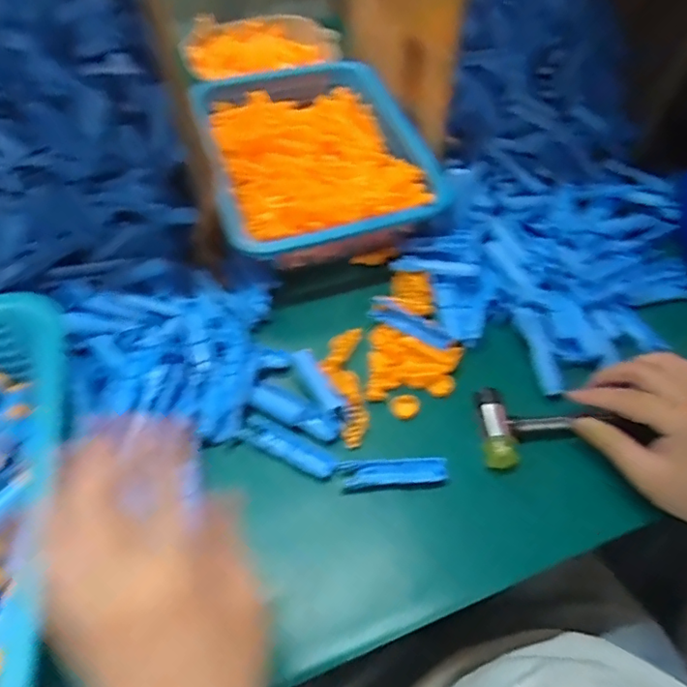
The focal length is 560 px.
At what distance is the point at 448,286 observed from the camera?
52.3 cm

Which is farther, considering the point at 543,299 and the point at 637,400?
the point at 543,299

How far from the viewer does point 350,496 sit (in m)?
0.43

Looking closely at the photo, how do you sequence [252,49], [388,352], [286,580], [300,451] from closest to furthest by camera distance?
[286,580] < [300,451] < [388,352] < [252,49]

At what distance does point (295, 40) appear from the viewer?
743 millimetres

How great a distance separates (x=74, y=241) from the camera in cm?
51.3

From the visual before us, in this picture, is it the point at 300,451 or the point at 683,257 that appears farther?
the point at 683,257

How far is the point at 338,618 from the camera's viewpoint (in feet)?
1.26

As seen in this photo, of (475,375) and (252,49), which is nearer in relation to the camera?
(475,375)

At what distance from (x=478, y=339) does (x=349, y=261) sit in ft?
0.51

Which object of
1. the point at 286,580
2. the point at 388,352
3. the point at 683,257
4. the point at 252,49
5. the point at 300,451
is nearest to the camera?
the point at 286,580

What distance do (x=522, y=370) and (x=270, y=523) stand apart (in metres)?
0.24

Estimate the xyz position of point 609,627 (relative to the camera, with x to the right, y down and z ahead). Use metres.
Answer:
(0.229, 0.245, 0.486)

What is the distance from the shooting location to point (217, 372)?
1.540 feet

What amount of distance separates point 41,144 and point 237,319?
261 mm

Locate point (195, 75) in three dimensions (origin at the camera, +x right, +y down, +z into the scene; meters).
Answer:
(-0.181, -0.329, 0.692)

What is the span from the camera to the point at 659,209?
59.8 cm

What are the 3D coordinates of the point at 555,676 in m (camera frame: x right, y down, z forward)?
(0.151, 0.237, 0.400)

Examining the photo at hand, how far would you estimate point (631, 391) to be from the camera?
0.41 meters

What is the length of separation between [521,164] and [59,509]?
0.55 m

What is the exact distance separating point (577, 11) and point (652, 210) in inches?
9.74

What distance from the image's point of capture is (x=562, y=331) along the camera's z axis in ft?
1.61

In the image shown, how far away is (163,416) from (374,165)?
0.33 meters
